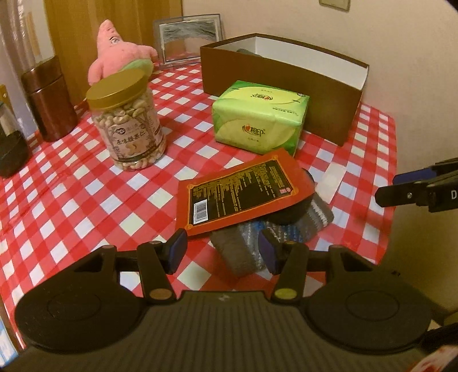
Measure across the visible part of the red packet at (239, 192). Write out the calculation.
Actual size ≈ 16.3 cm
Endpoints: (177, 213), (303, 171)
Size in pixels = √((303 - 177)² + (213 - 171)²) = 133 px
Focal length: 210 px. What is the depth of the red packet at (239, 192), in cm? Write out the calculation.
Distance from the camera = focal length × actual size / size in pixels = 210 × 16.3 / 133 = 25.7 cm
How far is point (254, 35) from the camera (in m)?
0.517
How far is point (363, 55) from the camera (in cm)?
39.5
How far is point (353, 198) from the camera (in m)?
0.271
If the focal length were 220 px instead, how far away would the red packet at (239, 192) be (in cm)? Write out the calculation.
Distance from the camera = focal length × actual size / size in pixels = 220 × 16.3 / 133 = 27.0 cm
